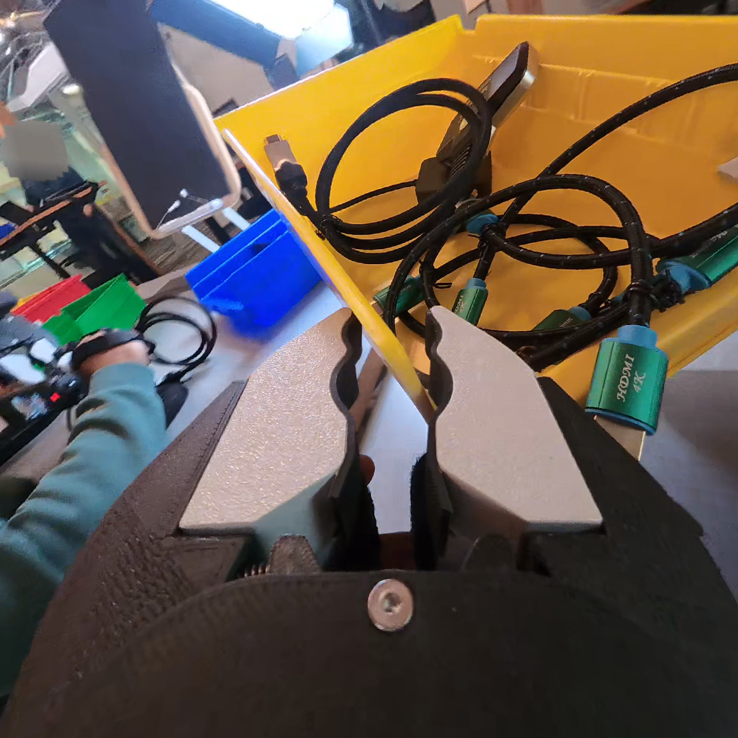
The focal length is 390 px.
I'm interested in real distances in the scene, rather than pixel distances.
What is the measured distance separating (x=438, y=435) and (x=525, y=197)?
7.14 inches

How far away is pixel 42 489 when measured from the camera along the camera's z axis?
396mm

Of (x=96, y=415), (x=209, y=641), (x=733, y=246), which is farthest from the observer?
(x=96, y=415)

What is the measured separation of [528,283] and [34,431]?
0.945 metres

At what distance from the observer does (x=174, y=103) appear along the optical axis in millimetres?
759

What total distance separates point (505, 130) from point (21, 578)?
1.716ft

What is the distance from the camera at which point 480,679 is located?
0.046 meters

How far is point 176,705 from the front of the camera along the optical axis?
1.83 inches

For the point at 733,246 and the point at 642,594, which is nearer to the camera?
the point at 642,594

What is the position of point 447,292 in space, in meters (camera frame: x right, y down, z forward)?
(0.053, -0.053, 0.249)

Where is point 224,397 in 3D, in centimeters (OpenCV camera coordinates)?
(-3.2, 0.5, 9.2)

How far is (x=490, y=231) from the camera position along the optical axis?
20.3 centimetres

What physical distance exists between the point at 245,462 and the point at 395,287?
0.152m

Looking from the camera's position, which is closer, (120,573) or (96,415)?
(120,573)

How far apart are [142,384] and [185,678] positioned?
561mm

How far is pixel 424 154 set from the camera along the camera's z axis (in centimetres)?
31.8

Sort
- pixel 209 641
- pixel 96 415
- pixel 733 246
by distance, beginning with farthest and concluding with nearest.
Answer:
pixel 96 415
pixel 733 246
pixel 209 641

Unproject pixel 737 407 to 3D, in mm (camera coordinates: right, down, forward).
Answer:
(257, 25, 254)

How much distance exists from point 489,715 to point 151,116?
1.049 meters

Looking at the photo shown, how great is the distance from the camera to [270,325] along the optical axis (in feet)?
2.083

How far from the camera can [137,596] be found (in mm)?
59

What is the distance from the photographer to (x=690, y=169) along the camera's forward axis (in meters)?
0.182

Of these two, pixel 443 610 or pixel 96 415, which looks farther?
pixel 96 415
